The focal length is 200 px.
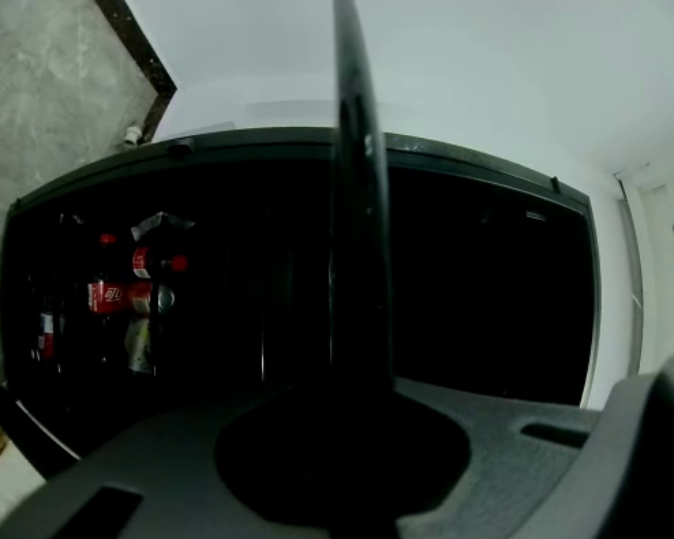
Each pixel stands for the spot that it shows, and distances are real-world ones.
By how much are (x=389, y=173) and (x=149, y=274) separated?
38.9cm

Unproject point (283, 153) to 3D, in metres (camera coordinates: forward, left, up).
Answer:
(0.146, 0.042, 0.091)

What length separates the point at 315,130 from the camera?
14.8cm

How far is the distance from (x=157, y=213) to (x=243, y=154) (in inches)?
6.66

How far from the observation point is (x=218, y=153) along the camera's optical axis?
0.470 ft

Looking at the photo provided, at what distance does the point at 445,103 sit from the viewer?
22.32 inches

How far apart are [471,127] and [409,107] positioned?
0.251 m

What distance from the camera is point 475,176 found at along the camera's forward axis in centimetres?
15.7

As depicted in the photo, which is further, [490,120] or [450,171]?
[490,120]

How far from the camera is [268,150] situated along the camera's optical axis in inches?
5.73

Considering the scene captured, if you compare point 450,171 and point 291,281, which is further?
point 291,281

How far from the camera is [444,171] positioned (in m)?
0.154

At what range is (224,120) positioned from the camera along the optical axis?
1.743 ft

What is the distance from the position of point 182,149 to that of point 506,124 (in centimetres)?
104.5

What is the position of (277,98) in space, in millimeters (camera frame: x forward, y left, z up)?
(540, 190, 550)

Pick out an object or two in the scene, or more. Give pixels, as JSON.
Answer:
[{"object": "shelf", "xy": [487, 280]}]

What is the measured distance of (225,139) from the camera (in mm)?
143
